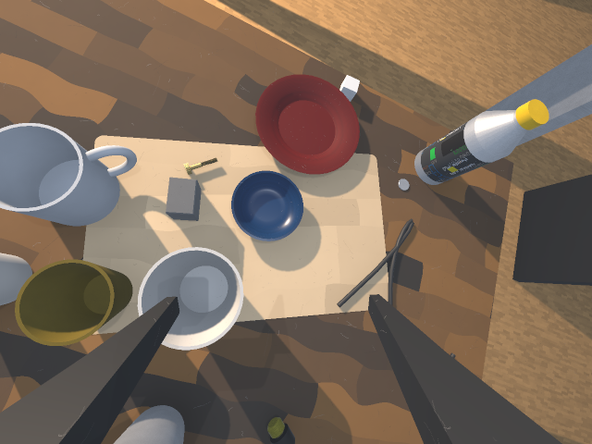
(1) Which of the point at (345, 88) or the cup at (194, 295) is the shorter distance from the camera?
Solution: The cup at (194, 295).
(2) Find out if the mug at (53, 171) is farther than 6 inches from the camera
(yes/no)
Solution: Yes.
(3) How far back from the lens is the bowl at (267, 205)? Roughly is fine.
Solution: 14 inches.
